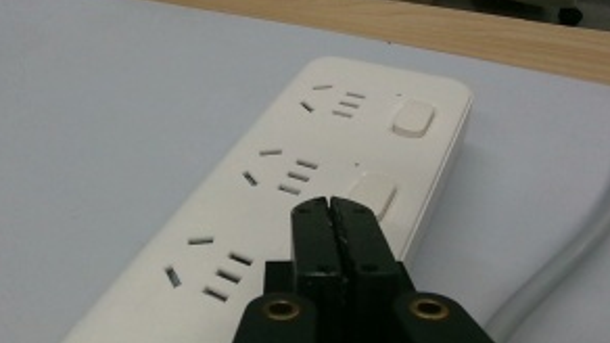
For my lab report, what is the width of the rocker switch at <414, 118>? Around 1.2 cm.
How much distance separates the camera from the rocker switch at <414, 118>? Around 15.9 cm.
